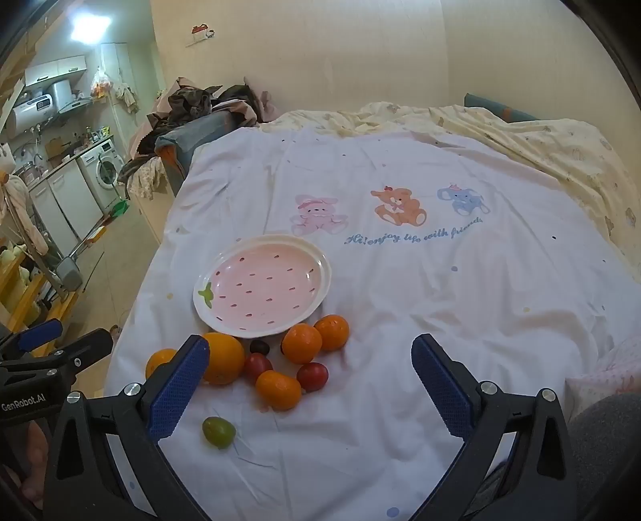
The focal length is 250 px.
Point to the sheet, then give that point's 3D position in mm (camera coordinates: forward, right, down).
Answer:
[440,312], at (279, 165, 58)

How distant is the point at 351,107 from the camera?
4.756 ft

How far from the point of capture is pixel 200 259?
39.5cm

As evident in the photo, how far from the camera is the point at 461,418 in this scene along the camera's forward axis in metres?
0.06

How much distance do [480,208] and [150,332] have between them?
2.061 ft

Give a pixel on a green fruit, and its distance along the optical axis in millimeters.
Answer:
[218, 432], 179 millimeters

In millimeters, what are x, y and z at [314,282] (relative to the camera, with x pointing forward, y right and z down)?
(349, 5, 22)

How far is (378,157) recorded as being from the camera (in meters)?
0.65

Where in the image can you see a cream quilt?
(561,148)

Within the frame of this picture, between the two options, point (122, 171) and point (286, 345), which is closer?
point (286, 345)

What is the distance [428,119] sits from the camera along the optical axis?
98.4cm

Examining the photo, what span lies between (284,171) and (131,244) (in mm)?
1531

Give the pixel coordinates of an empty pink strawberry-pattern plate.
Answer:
[320,284]

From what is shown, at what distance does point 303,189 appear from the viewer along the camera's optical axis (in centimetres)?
56.1

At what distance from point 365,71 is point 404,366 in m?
1.81

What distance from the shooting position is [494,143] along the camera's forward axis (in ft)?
2.14

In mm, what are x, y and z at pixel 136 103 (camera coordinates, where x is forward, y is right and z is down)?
(1970, -2163, -2029)

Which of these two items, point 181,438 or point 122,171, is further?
point 122,171

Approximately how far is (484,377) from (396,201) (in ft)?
1.24

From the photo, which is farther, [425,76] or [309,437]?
[425,76]

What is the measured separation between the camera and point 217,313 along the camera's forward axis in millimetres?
317
